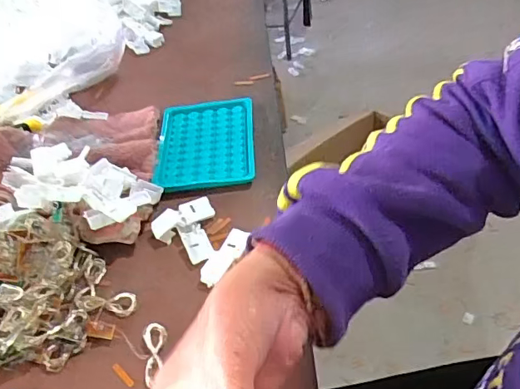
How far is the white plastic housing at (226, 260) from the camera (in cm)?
39.5
